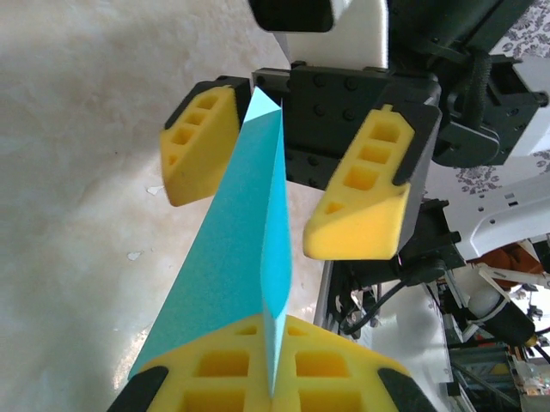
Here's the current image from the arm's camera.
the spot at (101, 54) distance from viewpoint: 24.0 centimetres
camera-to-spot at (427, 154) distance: 12.5 centimetres
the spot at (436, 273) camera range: 39.2 centimetres
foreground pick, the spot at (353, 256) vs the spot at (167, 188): the spot at (353, 256)
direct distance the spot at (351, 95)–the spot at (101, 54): 18.8 centimetres
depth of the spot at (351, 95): 15.9 centimetres
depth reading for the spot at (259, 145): 13.4 centimetres
